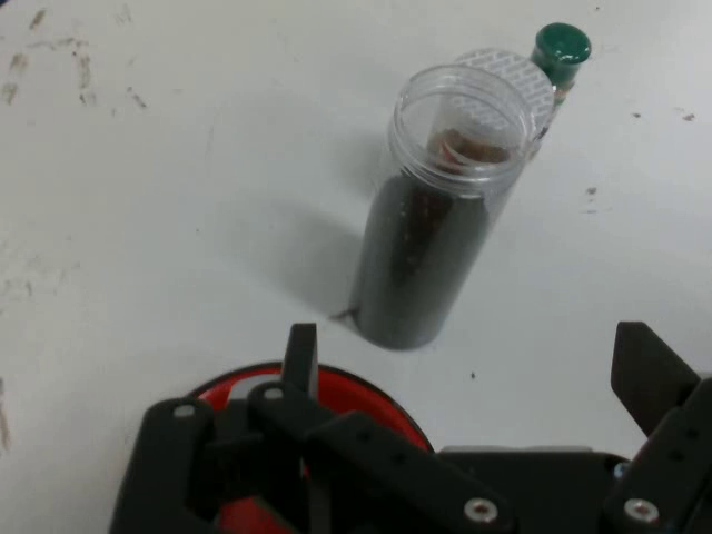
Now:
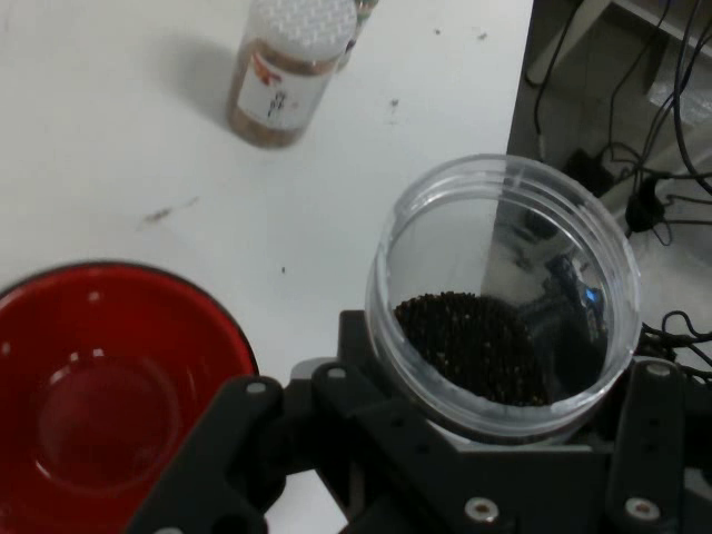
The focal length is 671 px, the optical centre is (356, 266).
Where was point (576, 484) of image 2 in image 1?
on the gripper
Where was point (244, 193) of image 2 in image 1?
hidden
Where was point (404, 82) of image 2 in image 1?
[602, 169]
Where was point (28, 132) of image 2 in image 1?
[225, 232]
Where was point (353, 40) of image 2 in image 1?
[546, 127]
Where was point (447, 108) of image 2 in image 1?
[655, 194]
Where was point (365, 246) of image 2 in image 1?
[564, 347]
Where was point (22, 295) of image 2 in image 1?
[210, 390]
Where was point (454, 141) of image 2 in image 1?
[665, 230]
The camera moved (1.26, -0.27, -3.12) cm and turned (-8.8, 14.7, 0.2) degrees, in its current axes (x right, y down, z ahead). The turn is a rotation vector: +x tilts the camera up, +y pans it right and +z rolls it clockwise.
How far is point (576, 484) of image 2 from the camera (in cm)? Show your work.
In image 1: it moves with the camera, so can't triangulate
Depth: about 11.0 cm
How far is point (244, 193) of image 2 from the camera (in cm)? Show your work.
In image 1: hidden, so can't triangulate
Depth: about 47.5 cm
